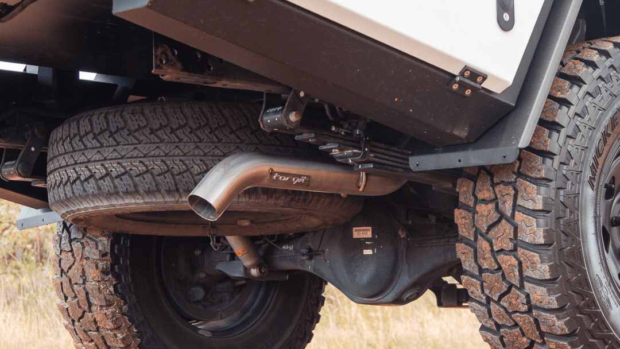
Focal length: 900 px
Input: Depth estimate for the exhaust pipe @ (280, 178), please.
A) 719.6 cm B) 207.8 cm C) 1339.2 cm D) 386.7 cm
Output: B
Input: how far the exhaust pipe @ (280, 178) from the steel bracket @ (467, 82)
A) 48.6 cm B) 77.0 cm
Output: A
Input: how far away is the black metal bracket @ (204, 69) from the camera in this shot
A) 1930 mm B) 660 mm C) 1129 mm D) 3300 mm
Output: A
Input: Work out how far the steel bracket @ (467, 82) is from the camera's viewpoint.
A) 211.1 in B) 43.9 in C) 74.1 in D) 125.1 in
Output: C
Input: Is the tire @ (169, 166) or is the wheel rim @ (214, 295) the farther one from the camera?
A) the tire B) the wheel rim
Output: B
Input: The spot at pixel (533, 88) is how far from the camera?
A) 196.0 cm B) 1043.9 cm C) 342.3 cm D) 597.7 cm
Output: A
